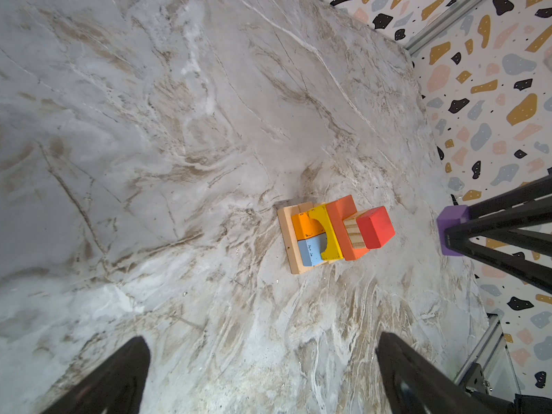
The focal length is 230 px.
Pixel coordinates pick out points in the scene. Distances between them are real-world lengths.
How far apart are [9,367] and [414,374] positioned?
22.6 cm

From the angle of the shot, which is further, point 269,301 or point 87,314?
point 269,301

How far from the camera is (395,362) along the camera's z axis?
0.081 meters

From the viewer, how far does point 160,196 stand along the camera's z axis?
0.214 metres

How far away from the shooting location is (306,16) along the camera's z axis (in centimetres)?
42.4

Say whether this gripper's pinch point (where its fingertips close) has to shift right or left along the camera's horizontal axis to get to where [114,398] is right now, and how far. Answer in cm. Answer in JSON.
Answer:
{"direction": "left", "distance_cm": 4.7}

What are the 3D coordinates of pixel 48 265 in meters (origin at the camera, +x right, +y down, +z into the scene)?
(-0.163, 0.039, 0.159)

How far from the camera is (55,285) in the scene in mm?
159

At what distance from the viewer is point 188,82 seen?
0.259m

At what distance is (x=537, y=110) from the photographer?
1.845ft

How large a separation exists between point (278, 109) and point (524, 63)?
2.075 feet

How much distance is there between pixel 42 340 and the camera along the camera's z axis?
148 mm

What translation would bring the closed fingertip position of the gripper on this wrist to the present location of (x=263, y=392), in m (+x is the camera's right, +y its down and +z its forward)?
(-0.008, 0.118, 0.135)

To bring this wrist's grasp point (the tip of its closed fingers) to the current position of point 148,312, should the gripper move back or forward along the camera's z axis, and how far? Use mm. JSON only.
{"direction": "forward", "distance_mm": 96}

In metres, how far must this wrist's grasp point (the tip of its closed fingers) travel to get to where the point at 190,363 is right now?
0.145

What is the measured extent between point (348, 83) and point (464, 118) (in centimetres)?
41.7

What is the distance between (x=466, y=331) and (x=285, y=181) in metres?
0.529

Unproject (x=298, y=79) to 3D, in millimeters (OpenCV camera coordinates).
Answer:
(34, -183, 373)

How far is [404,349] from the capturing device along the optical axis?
8.2 cm

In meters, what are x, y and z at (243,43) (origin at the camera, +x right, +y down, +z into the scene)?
(-0.045, -0.204, 0.321)

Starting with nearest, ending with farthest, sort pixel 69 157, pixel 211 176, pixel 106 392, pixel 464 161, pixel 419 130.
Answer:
pixel 106 392 < pixel 69 157 < pixel 211 176 < pixel 419 130 < pixel 464 161

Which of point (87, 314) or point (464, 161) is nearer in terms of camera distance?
point (87, 314)

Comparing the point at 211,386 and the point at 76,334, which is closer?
the point at 76,334

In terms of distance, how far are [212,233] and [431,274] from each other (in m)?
0.458

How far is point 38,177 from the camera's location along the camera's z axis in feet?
0.550

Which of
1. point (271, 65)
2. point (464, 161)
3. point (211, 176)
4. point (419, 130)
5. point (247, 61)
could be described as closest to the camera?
point (211, 176)

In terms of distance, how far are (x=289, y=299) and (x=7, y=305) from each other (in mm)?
233
